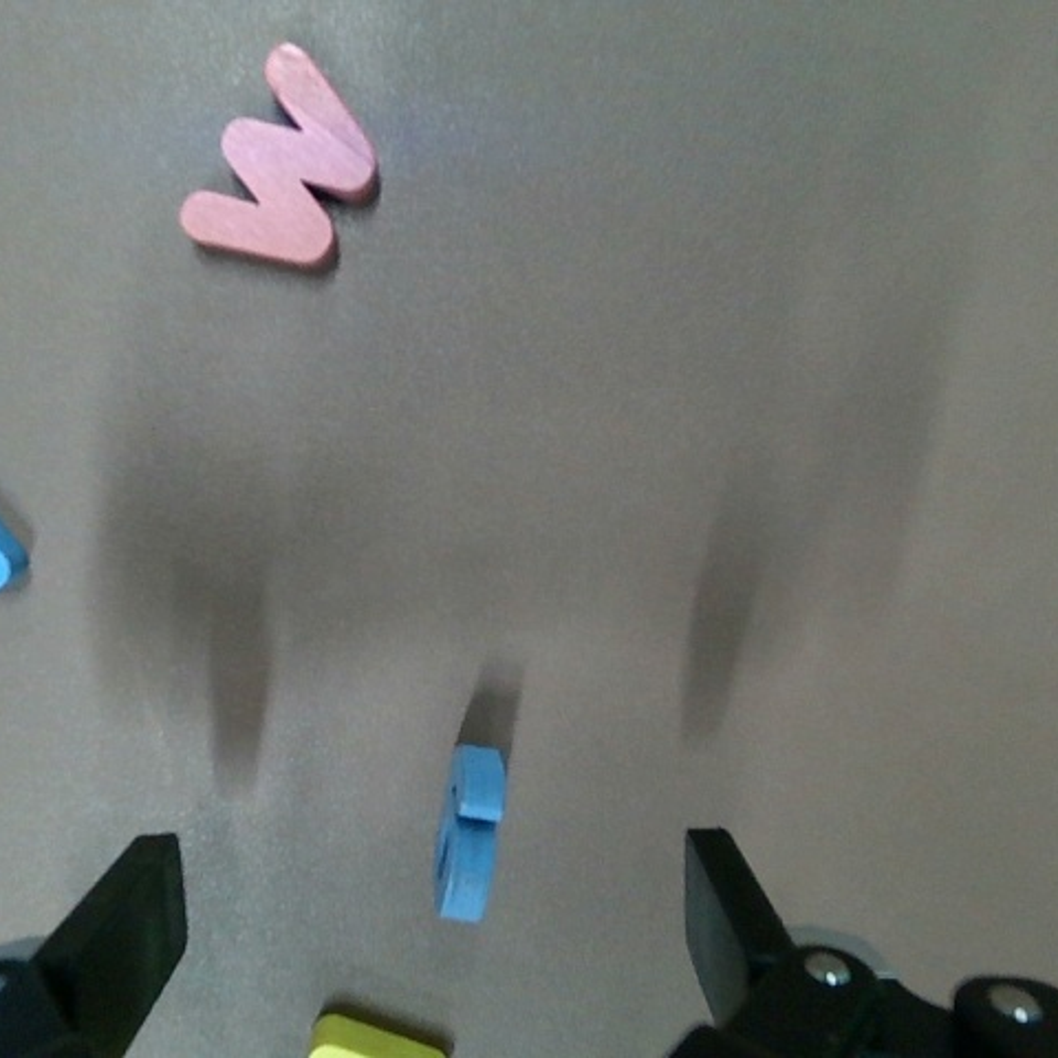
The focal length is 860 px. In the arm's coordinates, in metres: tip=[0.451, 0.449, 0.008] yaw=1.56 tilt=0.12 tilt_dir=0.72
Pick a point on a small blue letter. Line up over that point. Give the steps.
Small blue letter: at (472, 829)
Going straight down, the gripper lands at: (435, 842)
Error right in the picture ≈ 0.007 m
Error up in the picture ≈ 0.007 m
Picture right, in the arm's axes = (cos(yaw), sin(yaw)) = (cos(1.56), sin(1.56)) = (0.011, 1.000)
Picture up, in the arm's axes = (-sin(yaw), cos(yaw)) = (-1.000, 0.011)
Move = error right × picture right + error up × picture up = 0.007 × (0.011, 1.000) + 0.007 × (-1.000, 0.011) = (-0.007, 0.007) m
New position = tip + move = (0.451, 0.449) + (-0.007, 0.007) = (0.444, 0.456) m
Length of the move = √((-0.007)² + 0.007²) = 0.010 m
Already lined up (within 0.02 m)? 0.010 < 0.02, so yes
